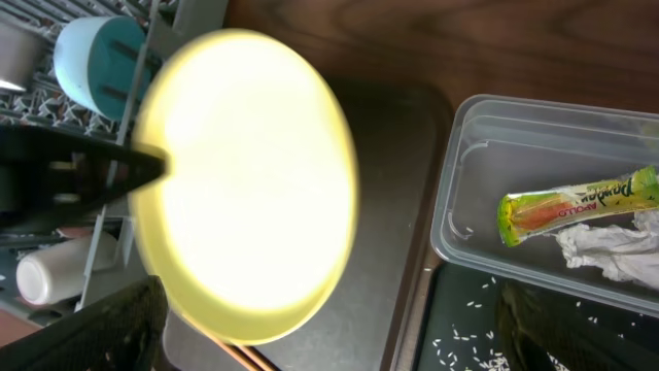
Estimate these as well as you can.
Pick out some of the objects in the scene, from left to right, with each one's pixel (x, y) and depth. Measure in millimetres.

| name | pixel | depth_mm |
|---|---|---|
| light blue cup | [95, 58] | 339 |
| metal dish rack | [169, 25] | 384 |
| dark tray | [401, 134] | 373 |
| dark tray | [460, 319] | 339 |
| clear plastic container | [498, 146] | 346 |
| green snack wrapper | [521, 216] | 310 |
| crumpled white tissue | [622, 255] | 284 |

